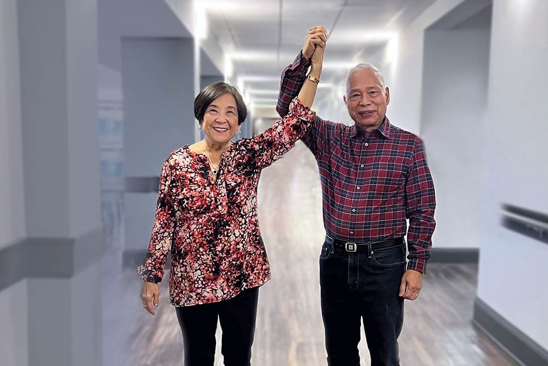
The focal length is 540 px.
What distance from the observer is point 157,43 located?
444cm

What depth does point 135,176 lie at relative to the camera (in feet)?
15.1

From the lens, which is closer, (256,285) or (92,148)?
(256,285)

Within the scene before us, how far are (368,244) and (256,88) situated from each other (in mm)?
10393

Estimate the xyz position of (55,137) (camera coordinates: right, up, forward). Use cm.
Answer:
(-74, 15, 184)

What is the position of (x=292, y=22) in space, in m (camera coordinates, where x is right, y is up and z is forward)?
(0.16, 1.39, 4.72)

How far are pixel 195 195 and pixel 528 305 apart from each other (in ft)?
6.49

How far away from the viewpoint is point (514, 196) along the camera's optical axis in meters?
2.81

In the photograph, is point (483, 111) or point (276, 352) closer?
point (276, 352)

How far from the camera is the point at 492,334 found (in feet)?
9.91

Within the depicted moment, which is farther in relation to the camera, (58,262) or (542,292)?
(542,292)

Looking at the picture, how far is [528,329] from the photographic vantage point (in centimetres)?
263

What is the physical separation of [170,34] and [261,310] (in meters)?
2.20

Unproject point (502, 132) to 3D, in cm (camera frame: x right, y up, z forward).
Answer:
(125, 28, 298)

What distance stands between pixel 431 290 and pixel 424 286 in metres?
0.15

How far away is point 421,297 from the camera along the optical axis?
3.79 metres

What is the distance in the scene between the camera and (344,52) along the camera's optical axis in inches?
237

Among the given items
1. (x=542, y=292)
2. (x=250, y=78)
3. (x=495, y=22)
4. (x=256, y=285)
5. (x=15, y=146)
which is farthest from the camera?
(x=250, y=78)

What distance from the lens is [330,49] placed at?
221 inches

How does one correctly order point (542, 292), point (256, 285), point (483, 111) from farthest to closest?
point (483, 111)
point (542, 292)
point (256, 285)

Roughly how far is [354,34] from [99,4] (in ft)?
8.30

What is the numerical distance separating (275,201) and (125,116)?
167 inches

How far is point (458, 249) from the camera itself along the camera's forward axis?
4.71m
